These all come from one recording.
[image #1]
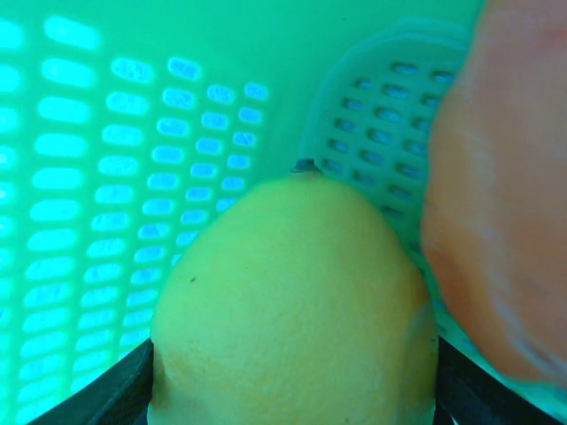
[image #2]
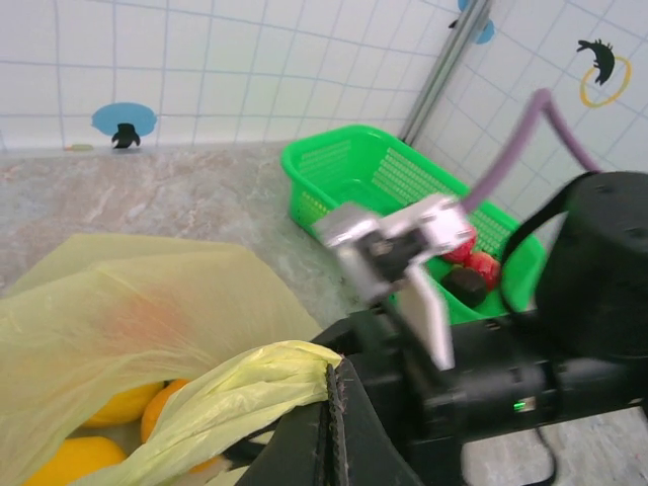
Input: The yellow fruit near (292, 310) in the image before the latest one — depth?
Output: ~6.7 centimetres
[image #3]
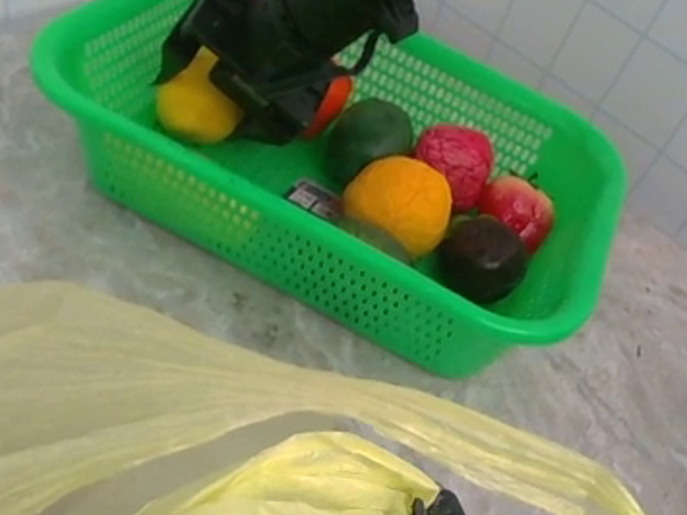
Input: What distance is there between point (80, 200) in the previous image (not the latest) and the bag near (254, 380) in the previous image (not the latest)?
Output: ~50.3 centimetres
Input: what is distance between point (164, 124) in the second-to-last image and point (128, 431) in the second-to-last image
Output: ~47.6 centimetres
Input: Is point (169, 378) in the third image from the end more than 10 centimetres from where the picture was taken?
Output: No
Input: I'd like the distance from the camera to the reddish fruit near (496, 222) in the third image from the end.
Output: ~8.7 centimetres
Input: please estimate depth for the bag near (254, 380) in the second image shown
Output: ~9.3 centimetres
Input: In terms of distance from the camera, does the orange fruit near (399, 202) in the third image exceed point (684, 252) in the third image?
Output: No
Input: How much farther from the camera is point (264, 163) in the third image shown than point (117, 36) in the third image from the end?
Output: 52.1 centimetres
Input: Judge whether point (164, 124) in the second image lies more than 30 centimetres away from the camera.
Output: Yes
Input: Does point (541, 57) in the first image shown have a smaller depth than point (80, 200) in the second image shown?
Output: Yes
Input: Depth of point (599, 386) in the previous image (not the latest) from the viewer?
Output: ~17.5 centimetres
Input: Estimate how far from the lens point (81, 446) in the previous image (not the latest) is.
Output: ~26.9 centimetres
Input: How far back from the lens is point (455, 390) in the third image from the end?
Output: ~6.9 centimetres
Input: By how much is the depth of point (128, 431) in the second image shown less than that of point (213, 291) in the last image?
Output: 16.8 centimetres
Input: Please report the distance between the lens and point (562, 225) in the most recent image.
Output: ~55.9 centimetres
